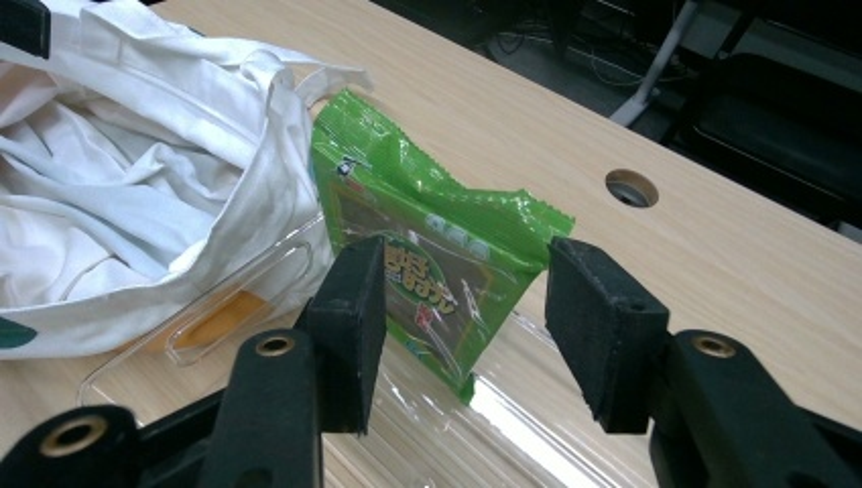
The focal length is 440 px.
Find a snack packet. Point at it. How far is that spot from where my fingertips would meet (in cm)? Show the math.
Where the fingertips would meet: at (465, 269), depth: about 11.2 cm
Snack packet: at (427, 253), depth: about 18.8 cm
Forward = object depth - fingertip depth = 18.8 - 11.2 = 7.6 cm
Right of the fingertips: about -1.0 cm
Down from the fingertips: about -0.2 cm
Distance = sqrt(forward^2 + right^2 + down^2) = sqrt(7.6^2 + (-1.0)^2 + (-0.2)^2) = 7.7 cm
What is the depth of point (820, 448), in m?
0.048
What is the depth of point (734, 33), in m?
0.792
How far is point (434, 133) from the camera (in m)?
0.418
